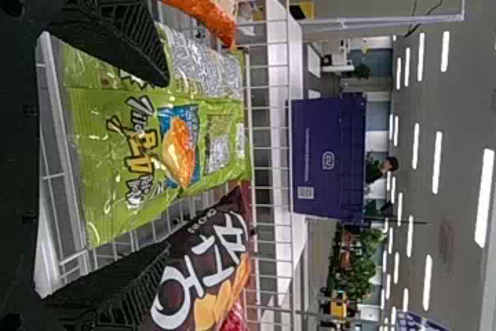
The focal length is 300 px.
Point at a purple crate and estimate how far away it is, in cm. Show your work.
Position in the image: (328, 122)
Edges: (329, 99), (329, 217)
Size in pixels = 217 - 99 = 118 px
Real size ≈ 49.1 cm
Distance from the camera = focal length · real size / size in pixels = 300 · 49.1 / 118 = 124.8 cm
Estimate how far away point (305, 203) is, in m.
1.310
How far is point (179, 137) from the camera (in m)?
0.231
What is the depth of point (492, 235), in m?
0.355
